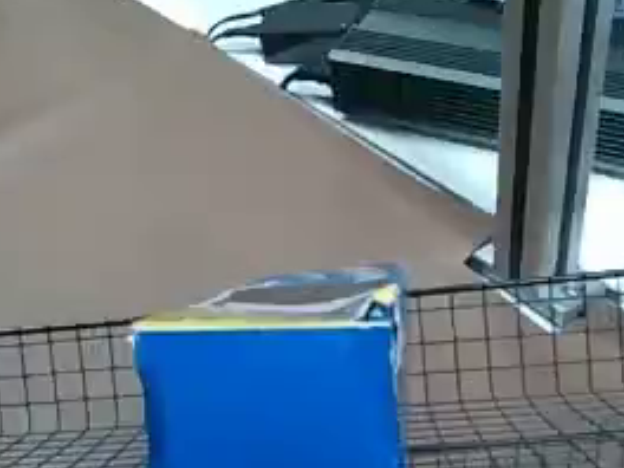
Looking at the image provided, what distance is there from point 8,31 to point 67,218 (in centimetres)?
34.5

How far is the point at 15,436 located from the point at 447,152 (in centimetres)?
38.5

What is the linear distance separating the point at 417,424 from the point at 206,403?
0.345m

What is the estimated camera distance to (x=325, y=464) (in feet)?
0.625

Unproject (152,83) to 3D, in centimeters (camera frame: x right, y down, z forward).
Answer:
(-14.6, -13.5, 84.4)

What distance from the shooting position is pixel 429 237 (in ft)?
2.119

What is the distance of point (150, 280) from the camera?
64.4 cm

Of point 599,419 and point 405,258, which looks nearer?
point 599,419

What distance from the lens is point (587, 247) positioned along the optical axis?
62.8cm

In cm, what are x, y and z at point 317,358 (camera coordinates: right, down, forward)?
(0.1, 2.6, 19.0)

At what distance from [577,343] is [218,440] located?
412 mm

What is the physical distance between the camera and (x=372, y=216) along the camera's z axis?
2.199 ft

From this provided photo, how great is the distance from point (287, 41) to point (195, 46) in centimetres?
9.1

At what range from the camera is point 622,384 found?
21.08 inches

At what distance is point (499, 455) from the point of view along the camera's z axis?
1.642 feet

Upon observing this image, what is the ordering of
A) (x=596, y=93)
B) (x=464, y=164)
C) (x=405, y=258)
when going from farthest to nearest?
(x=464, y=164) → (x=405, y=258) → (x=596, y=93)

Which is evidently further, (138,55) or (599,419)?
(138,55)

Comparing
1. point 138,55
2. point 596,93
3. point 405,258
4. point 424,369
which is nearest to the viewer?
point 596,93

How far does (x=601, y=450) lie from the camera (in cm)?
49.5

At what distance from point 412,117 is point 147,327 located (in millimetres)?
570

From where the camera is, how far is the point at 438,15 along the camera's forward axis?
0.769 meters

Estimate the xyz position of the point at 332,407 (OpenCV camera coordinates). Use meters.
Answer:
(0.004, 0.037, 0.190)

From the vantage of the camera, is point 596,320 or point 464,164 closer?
point 596,320
